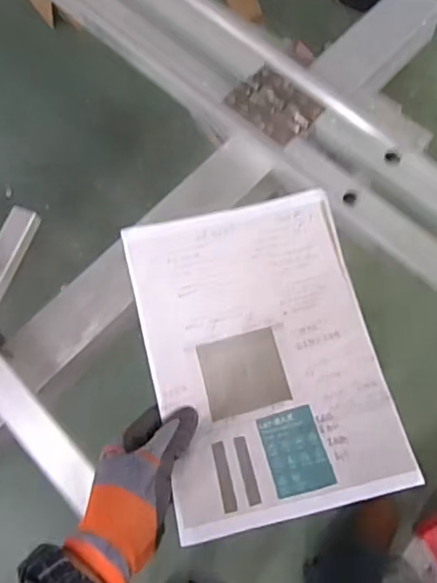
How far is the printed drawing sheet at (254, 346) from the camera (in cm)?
52.7
